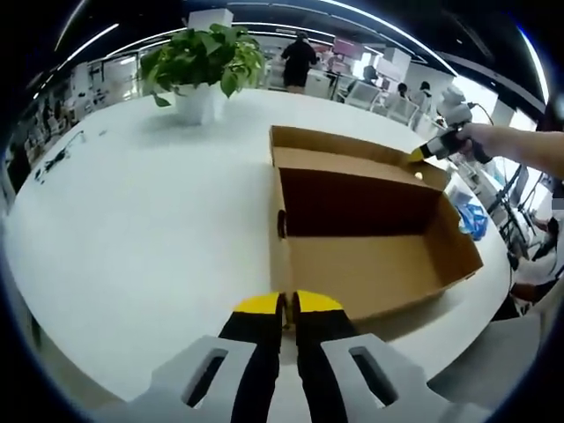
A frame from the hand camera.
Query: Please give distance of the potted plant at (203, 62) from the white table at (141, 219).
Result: approximately 35.9 centimeters
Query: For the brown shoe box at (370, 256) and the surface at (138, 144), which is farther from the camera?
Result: the surface at (138, 144)
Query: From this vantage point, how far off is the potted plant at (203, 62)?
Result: approximately 28.8 centimeters
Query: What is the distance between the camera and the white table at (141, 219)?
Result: approximately 21.5 centimeters
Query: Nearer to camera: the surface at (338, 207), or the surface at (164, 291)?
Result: the surface at (164, 291)
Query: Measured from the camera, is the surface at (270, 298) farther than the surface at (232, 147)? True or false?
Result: false
